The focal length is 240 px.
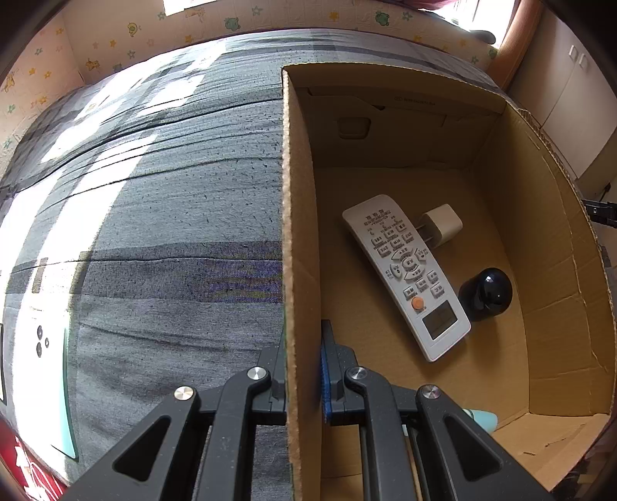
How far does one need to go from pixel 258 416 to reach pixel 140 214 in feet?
0.794

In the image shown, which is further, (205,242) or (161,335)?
(205,242)

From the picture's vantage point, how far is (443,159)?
8.28 inches

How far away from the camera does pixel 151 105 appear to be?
32.2 cm

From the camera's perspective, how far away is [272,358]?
0.091 m

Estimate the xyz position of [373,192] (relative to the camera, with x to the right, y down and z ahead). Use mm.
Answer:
(66, -71, 211)

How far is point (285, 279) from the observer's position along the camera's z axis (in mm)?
72

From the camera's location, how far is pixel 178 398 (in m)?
0.063

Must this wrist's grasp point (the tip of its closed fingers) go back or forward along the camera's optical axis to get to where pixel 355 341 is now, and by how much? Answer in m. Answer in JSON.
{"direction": "forward", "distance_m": 0.032}

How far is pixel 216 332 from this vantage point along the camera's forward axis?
6.40 inches

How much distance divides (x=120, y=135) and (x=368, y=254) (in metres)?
0.457

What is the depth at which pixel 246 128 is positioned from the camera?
26.1 centimetres

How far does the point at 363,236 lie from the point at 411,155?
122mm

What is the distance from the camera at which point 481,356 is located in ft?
0.494

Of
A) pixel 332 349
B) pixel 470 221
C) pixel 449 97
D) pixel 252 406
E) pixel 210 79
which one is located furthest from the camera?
pixel 210 79

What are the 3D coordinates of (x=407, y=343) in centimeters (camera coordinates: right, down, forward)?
(7.8, 5.8, 16.0)

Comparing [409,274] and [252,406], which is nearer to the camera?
[252,406]

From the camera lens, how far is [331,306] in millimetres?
173

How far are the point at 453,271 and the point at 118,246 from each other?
0.327 m

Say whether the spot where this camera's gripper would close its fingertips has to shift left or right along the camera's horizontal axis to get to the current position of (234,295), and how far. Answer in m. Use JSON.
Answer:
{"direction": "left", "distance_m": 0.053}

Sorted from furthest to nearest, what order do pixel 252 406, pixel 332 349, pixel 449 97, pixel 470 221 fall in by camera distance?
1. pixel 470 221
2. pixel 449 97
3. pixel 332 349
4. pixel 252 406

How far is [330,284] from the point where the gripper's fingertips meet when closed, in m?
0.056

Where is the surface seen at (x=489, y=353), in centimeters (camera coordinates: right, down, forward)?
(16.1, 7.6, 15.1)

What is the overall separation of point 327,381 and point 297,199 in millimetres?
70

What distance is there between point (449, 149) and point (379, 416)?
25.6cm

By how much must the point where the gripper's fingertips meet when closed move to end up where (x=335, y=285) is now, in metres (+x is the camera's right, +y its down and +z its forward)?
(0.024, -0.020, 0.048)
